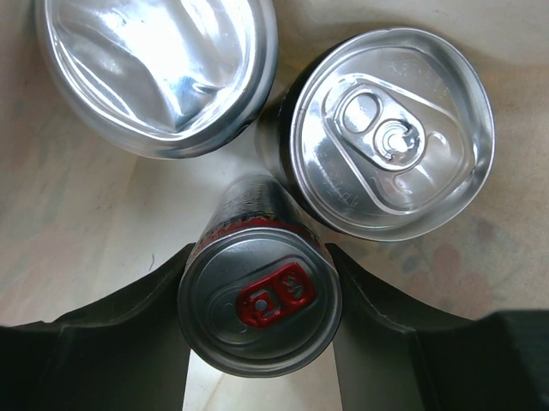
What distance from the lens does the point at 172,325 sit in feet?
0.333

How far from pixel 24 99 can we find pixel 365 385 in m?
0.108

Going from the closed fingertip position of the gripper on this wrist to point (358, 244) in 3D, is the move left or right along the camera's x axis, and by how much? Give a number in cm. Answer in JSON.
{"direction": "right", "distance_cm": 4.6}

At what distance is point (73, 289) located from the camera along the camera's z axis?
202mm

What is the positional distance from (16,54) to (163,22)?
0.032m

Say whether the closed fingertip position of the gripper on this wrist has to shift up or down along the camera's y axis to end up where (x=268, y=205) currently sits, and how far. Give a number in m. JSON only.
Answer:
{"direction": "up", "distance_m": 0.020}

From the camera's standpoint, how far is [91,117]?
0.263 ft

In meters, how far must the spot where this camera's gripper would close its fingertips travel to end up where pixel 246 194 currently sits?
0.027

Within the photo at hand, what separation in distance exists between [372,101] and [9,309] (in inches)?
5.78

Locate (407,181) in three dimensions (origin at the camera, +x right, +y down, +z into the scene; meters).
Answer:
(0.034, -0.007, 0.088)

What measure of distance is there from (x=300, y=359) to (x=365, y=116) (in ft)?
0.246

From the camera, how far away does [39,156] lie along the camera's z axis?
102mm

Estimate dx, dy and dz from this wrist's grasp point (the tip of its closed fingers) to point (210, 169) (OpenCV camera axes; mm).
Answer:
(-38, -45, 75)

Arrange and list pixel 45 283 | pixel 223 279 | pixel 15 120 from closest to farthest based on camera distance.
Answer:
pixel 15 120, pixel 223 279, pixel 45 283

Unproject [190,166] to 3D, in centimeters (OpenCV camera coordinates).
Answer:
(-5.7, -2.7, 22.2)

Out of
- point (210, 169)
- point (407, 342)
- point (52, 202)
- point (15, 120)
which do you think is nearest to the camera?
point (407, 342)

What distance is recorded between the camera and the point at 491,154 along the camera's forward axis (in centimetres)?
8.7

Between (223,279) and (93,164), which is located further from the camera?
(93,164)

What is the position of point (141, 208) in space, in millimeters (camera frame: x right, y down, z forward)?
(-91, 1, 225)

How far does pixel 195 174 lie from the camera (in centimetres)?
22.4

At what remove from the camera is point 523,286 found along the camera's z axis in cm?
8.1

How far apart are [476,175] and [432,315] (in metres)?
0.043

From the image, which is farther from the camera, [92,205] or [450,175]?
[92,205]

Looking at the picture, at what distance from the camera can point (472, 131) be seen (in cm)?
8.7

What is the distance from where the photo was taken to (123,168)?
0.673 ft

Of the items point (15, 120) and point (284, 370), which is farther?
point (284, 370)

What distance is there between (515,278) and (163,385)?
97 millimetres
